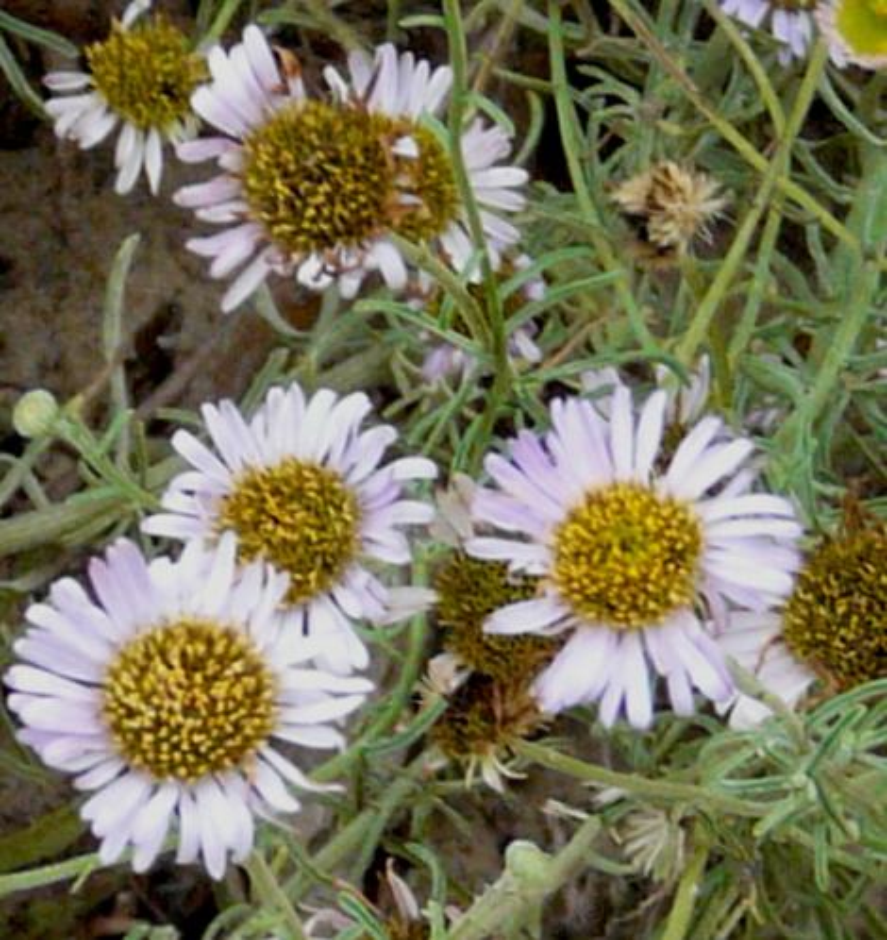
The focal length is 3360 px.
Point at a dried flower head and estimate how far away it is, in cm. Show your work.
Position in the image: (470, 614)
Opposite edges: (448, 559), (525, 674)
Size in pixels = sqrt((525 - 448)**2 + (674 - 559)**2) = 138 px
True size ~ 1.2 cm
Distance = focal length * true size / size in pixels = 3360 * 1.2 / 138 = 29.2 cm
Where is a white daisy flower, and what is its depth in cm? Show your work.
Position in the image: (334, 170)
Opposite edges: (180, 155), (523, 182)
Size in pixels = sqrt((523 - 180)**2 + (182 - 155)**2) = 344 px
True size ~ 3.1 cm
Distance = focal length * true size / size in pixels = 3360 * 3.1 / 344 = 30.3 cm
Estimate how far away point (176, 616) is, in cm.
27.9
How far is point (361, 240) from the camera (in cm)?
29.5
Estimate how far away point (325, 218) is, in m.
0.295
